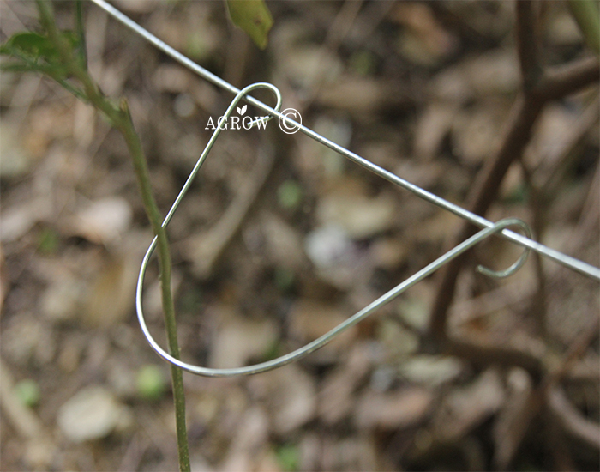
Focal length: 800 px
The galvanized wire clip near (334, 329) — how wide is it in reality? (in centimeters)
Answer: Around 8.3 cm across.
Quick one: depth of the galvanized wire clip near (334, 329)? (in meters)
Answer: Looks like 0.246 m.
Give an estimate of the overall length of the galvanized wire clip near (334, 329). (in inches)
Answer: About 4.7 in, I think.
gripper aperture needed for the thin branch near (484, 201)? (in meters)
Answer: roughly 0.011 m
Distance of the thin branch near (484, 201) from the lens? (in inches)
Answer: That's 15.3 in.
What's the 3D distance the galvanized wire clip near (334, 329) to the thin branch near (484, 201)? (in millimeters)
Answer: Estimated: 169 mm.
